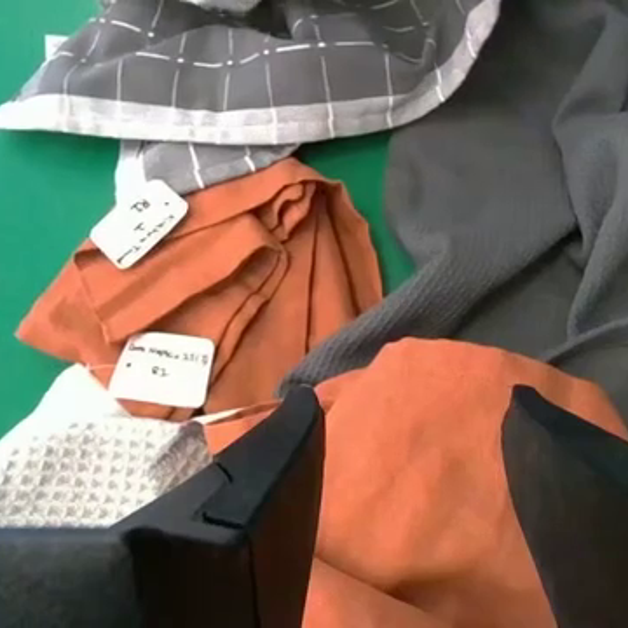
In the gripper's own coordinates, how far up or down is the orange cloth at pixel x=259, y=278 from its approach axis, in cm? 2.6 centimetres down.
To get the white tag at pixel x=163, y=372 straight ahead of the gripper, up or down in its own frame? Down.
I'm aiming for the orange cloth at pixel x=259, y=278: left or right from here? Left.
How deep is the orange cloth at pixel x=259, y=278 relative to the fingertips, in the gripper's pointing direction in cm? 19.0 centimetres.
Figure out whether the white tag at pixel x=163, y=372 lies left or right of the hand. Left.
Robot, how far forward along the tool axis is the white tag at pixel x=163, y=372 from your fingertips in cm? 16.1 centimetres.
